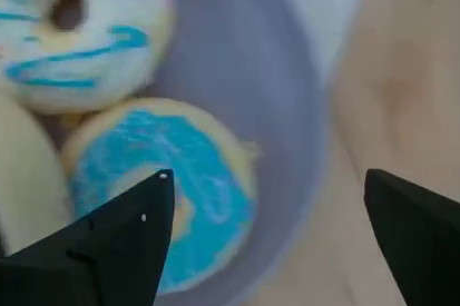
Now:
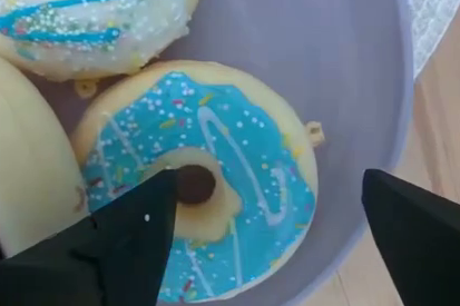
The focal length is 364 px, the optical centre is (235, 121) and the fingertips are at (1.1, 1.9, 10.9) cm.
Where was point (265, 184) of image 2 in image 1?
[209, 191]
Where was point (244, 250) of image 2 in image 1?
[195, 245]
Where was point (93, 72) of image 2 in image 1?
[76, 109]
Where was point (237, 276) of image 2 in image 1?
[191, 268]
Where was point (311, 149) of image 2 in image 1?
[248, 164]
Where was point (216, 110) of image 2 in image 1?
[170, 136]
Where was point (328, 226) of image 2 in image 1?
[269, 224]
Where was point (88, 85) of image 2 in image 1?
[73, 118]
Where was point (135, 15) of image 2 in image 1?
[111, 68]
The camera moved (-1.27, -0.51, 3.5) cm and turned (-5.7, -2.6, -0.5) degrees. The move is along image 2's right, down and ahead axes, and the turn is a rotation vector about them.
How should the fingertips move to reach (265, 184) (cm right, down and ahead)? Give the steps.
Match in image 1: (209, 191)
Lens distortion: small
Without the rotation = (209, 191) rotated by (5.7, 2.6, 0.5) degrees = (225, 154)
Disparity in x = 225 - 265 = -40 px
Pixels from centre = 225 - 235 = -10 px
Depth = (focal length · move right - pixels from centre · move ahead) / disparity = (364 · (-1.27) - (-10) · 3.5) / (-40) = (-462.28 - (-35)) / (-40) = -427.28 / (-40) = 10.7 cm
Right of the camera = (x - centre x) · depth / focal length = (265 - 235) · 10.7 / 364 = 0.9 cm
Down from the camera = (y - centre y) · depth / focal length = (184 - 121) · 10.7 / 364 = 1.9 cm
From the fingertips = (right, down, depth) - fingertips = (0.9, 1.9, 10.7) - (1.1, 1.9, 10.9) = (-0.2, 0.0, -0.2) cm
Would the fingertips close on that exact spot? yes
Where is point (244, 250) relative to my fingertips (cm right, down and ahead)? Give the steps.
Match in image 1: (195, 245)
Lens distortion: small
Without the rotation = (195, 245) rotated by (5.7, 2.6, 0.5) degrees = (212, 205)
Disparity in y = 205 - 250 = -45 px
Pixels from centre = 205 - 121 = 84 px
Depth = (focal length · move down - pixels from centre · move ahead) / disparity = (364 · (-0.51) - 84 · 3.5) / (-45) = (-185.64 - 294) / (-45) = -479.64 / (-45) = 10.7 cm
Right of the camera = (x - centre x) · depth / focal length = (244 - 235) · 10.7 / 364 = 0.3 cm
Down from the camera = (y - centre y) · depth / focal length = (250 - 121) · 10.7 / 364 = 3.8 cm
From the fingertips = (right, down, depth) - fingertips = (0.3, 3.8, 10.7) - (1.1, 1.9, 10.9) = (-0.8, 1.9, -0.2) cm
Would the fingertips close on that exact spot? maybe
